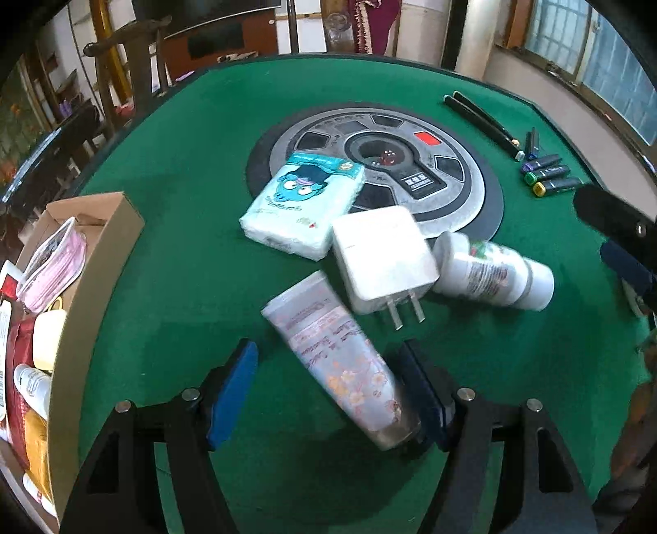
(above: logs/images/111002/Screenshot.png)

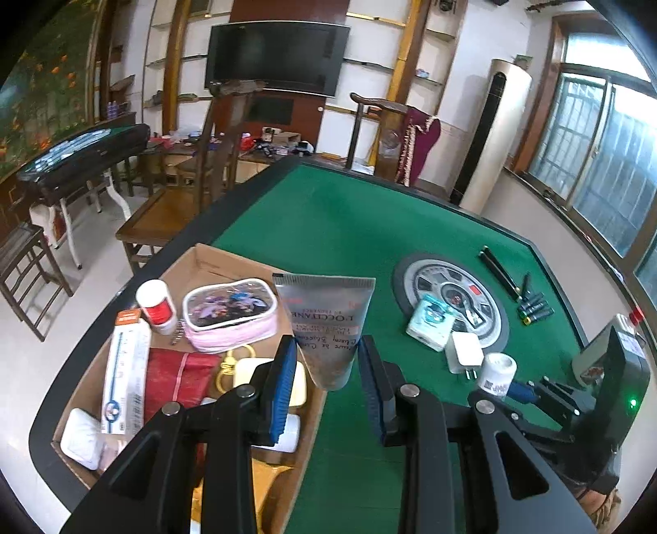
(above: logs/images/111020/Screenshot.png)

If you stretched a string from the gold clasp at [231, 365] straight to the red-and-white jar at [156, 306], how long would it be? 9 centimeters.
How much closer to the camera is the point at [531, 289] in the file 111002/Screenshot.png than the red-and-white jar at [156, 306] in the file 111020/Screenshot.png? 9 centimeters.
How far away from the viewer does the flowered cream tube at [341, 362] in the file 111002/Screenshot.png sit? 11 centimeters.
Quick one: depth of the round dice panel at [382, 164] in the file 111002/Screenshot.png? 19 centimeters.
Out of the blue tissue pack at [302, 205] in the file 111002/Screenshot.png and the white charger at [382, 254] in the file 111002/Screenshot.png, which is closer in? The white charger.
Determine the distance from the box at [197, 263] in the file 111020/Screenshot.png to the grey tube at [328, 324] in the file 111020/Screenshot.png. 26 centimeters.
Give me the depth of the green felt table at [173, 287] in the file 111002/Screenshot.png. 14 centimeters.
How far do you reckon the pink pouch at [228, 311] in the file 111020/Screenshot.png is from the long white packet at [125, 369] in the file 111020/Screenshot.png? 12 centimeters.
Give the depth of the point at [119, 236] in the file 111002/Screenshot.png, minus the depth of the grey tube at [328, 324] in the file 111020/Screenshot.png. 3 centimeters.
